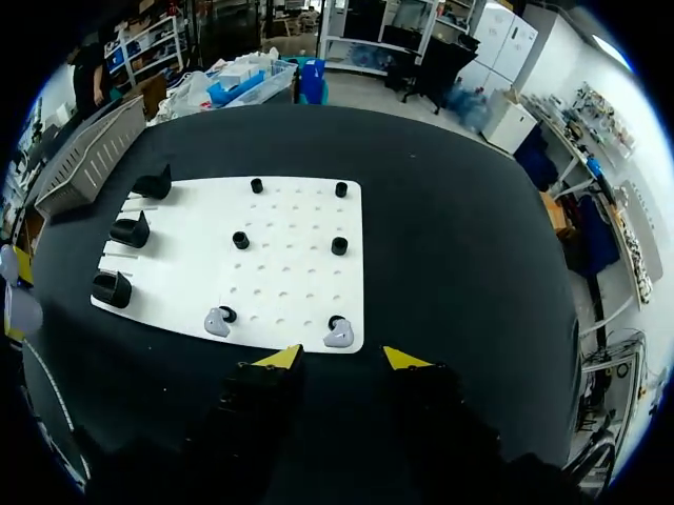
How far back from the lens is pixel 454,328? Pixel 454,328 is at a depth of 17.4cm.
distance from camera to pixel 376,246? Pixel 376,246 is at a depth of 19.7cm.
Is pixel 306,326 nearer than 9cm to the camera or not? no
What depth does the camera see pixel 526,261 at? From where the picture was taken, pixel 526,261 is about 21.9cm away.
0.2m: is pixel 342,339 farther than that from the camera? no
